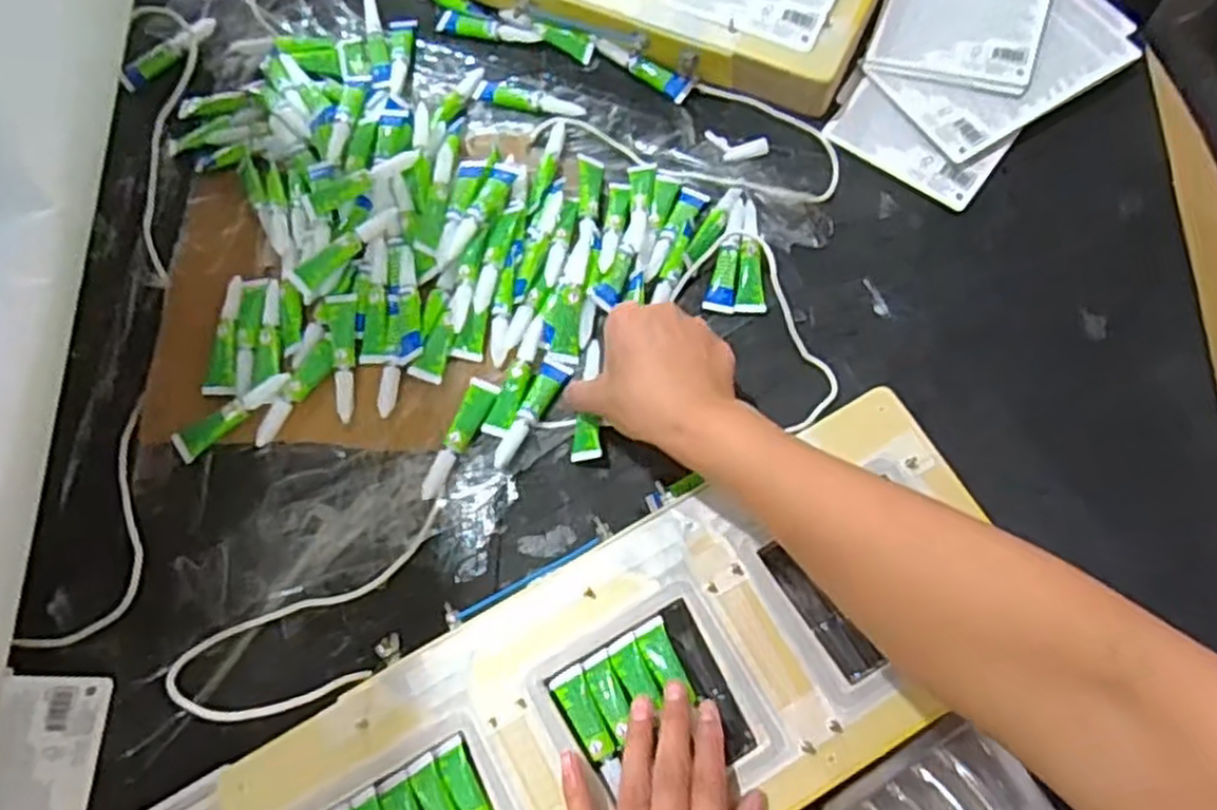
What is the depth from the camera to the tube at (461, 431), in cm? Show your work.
Opposite edges: (488, 380), (427, 501)
Physical span across the view ≈ 8.5 cm
Apparent span = sqrt((488 - 427)^2 + (501 - 380)^2) = 136 px
Focal length ≈ 820 px
Distance = focal length * physical span / apparent span = 820 * 8.5 / 136 = 51.2 cm
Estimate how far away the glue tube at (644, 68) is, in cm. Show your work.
Opposite edges: (595, 39), (687, 98)
Physical span across the view ≈ 8.1 cm
Apparent span = sqrt((687 - 595)^2 + (98 - 39)^2) = 109 px
Distance = focal length * physical span / apparent span = 820 * 8.1 / 109 = 60.9 cm
